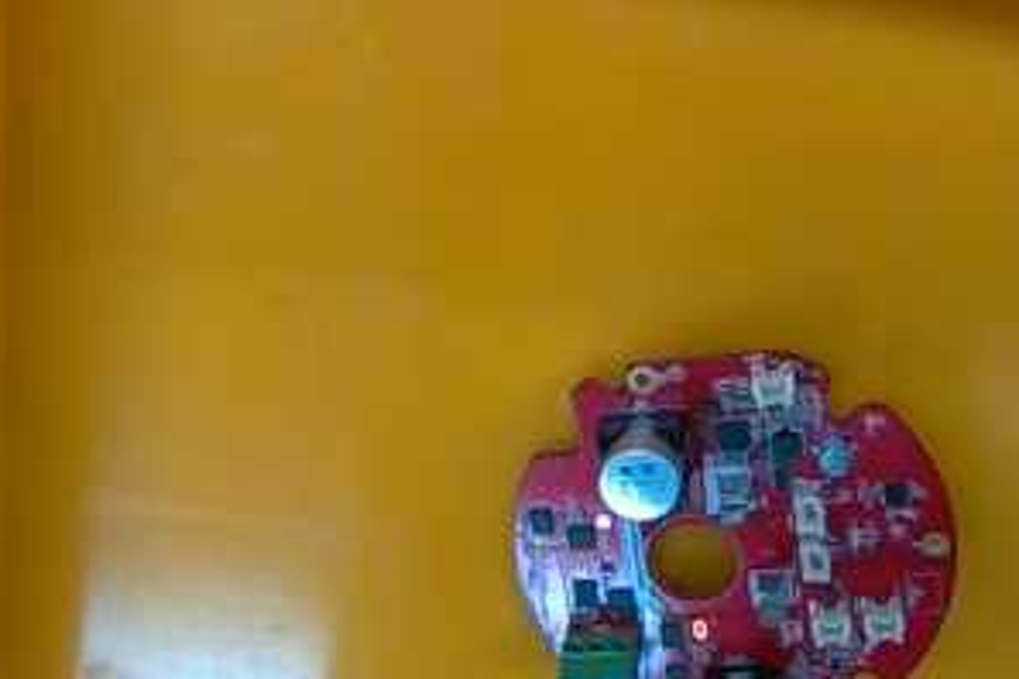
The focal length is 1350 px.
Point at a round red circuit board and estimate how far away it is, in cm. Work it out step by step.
Location: (735, 540)
Edge pixels: (529, 461), (934, 641)
Apparent size = √((934 − 529)² + (641 − 461)²) = 443 px
Actual size ≈ 9.3 cm
Distance = focal length × actual size / apparent size = 1350 × 9.3 / 443 = 28.3 cm
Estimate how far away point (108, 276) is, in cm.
26.5
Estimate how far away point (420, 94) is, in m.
0.256
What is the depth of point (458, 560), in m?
0.289
